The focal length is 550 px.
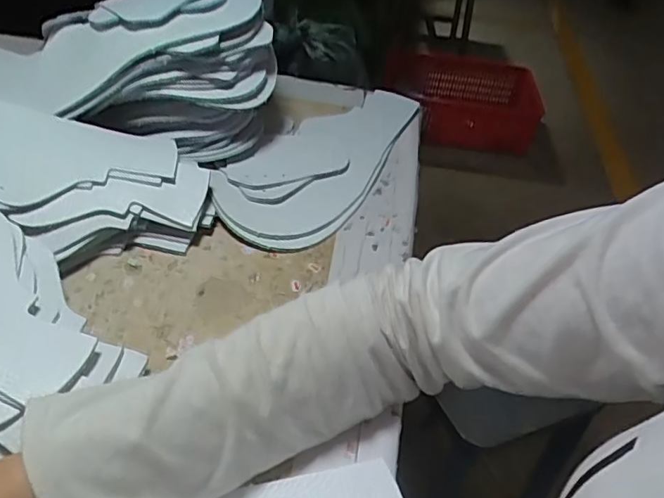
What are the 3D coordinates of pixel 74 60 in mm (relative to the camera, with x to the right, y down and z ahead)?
(-221, -162, 469)

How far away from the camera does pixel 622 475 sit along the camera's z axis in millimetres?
204

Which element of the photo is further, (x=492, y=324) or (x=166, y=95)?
(x=166, y=95)

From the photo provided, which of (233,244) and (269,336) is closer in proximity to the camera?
(269,336)

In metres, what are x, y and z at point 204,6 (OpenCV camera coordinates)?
(-0.108, -0.205, 0.465)

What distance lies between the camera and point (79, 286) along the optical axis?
407 mm

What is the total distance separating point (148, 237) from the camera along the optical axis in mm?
440

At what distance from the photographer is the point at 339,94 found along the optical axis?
2.171 feet

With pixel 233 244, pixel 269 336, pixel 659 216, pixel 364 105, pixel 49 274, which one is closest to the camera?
pixel 659 216

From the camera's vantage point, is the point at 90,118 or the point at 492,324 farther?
the point at 90,118

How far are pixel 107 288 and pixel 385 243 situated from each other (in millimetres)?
224

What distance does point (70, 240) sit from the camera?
0.40 metres

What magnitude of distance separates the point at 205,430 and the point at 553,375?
0.576 feet

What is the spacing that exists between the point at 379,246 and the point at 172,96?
0.703 ft

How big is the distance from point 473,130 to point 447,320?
1758 mm

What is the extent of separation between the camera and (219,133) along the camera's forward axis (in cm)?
49.2

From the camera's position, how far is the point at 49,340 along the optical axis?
326 millimetres

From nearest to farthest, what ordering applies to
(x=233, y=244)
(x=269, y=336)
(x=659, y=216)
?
(x=659, y=216) < (x=269, y=336) < (x=233, y=244)

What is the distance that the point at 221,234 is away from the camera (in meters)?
0.46

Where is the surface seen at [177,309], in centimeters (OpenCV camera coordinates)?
(-11.3, 4.4, 40.1)

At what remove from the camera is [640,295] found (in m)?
0.23

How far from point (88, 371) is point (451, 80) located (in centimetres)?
194.8

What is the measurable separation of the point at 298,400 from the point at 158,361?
4.71 inches
